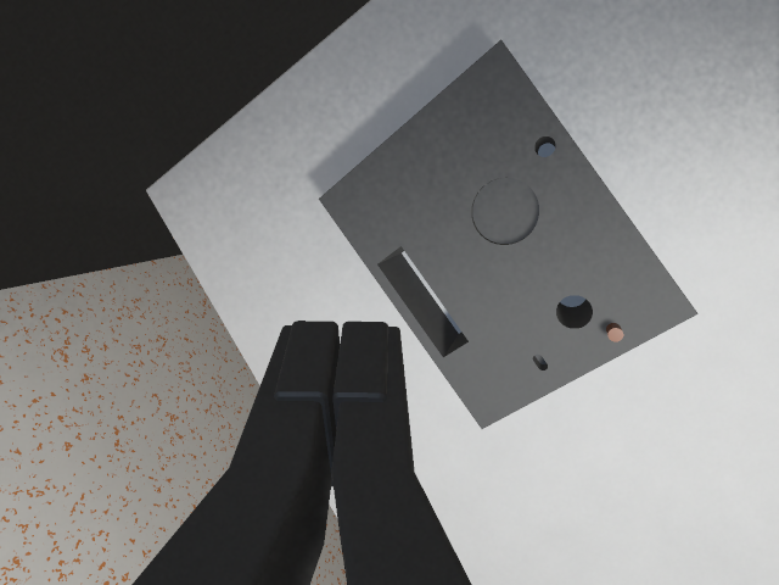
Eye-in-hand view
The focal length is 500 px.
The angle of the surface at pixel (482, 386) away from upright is 90°.
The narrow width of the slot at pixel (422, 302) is 0.023 metres.
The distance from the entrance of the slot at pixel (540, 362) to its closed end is 0.013 metres.
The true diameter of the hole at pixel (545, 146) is 0.013 metres.
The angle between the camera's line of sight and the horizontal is 68°.
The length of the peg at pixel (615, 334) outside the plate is 0.012 metres.
